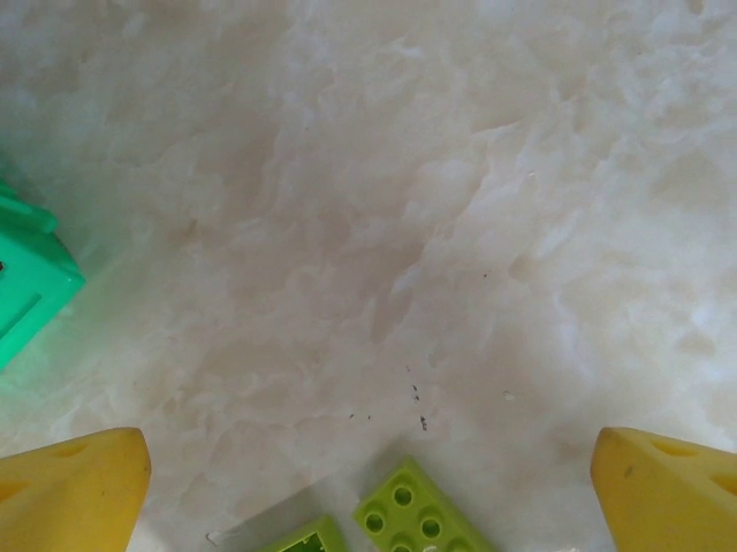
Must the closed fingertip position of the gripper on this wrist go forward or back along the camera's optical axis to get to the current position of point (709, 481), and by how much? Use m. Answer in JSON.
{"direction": "back", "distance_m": 0.025}

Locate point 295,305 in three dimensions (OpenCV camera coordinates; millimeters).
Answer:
(-36, 12, 224)

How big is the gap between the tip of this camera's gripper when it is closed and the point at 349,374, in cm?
12.3

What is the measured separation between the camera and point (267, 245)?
0.756 feet

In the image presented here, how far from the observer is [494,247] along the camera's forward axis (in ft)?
0.692

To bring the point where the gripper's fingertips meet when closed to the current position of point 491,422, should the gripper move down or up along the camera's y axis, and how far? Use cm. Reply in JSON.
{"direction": "down", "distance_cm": 2.8}

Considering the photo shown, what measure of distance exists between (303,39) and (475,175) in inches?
4.69

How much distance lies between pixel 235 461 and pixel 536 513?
140 millimetres

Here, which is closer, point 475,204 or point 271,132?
point 475,204

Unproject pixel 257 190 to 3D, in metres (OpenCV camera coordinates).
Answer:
(-0.058, -0.047, 0.235)

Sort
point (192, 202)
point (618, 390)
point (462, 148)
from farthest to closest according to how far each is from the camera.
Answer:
point (192, 202)
point (462, 148)
point (618, 390)

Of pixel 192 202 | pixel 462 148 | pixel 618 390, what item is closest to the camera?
pixel 618 390

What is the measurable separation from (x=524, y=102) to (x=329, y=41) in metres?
0.106

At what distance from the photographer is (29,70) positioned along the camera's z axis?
0.887ft

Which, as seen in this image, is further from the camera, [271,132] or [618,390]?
[271,132]

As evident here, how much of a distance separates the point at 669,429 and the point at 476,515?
9.0 centimetres

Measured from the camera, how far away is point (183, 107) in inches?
9.81

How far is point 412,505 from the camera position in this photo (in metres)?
0.184

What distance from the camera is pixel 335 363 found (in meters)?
0.217

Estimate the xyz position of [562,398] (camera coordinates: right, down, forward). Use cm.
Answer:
(8.5, 5.2, 19.8)

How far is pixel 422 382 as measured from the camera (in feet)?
0.686

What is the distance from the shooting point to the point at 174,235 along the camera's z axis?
240 millimetres

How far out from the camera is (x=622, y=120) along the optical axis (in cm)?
20.8

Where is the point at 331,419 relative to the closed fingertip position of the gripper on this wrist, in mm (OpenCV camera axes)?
(-18, 30, 121)

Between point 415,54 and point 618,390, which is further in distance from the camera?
point 415,54

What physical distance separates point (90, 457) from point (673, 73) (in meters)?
0.261
